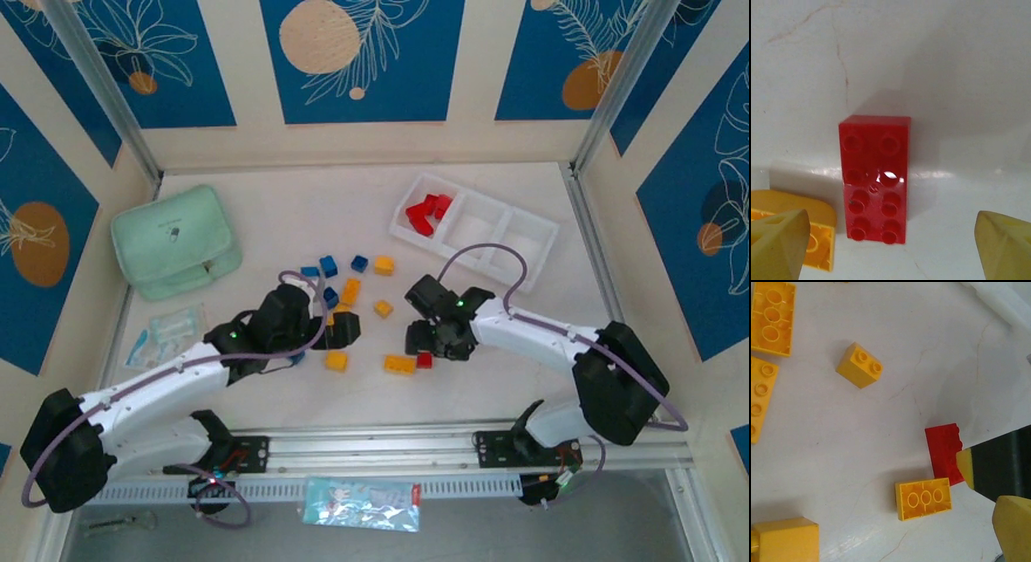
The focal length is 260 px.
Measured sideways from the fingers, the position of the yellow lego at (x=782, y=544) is 5.1 centimeters to the left.
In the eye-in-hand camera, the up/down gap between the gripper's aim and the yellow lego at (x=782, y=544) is 7.1 centimeters down.
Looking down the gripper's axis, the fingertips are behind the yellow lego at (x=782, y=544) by 4.0 centimeters.
